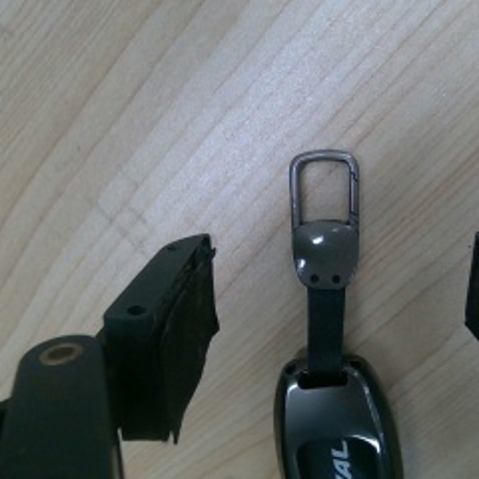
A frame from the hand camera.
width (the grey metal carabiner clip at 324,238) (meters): 0.02
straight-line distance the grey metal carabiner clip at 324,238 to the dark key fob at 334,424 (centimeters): 6
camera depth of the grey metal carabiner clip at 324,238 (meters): 0.13
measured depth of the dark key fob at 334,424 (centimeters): 14
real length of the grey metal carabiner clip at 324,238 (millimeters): 42
